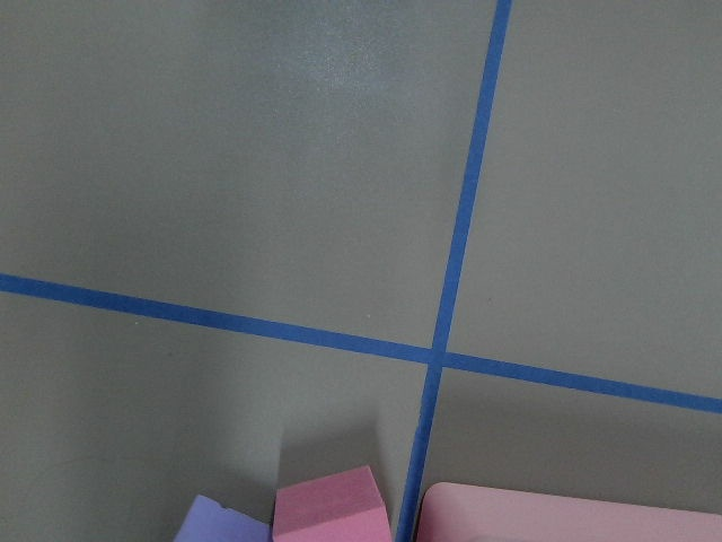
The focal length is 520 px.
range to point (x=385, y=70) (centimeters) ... 32.9
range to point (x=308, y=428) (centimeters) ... 32.4
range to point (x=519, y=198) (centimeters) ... 34.1
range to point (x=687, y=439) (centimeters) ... 35.8
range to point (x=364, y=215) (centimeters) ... 32.8
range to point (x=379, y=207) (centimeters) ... 32.9
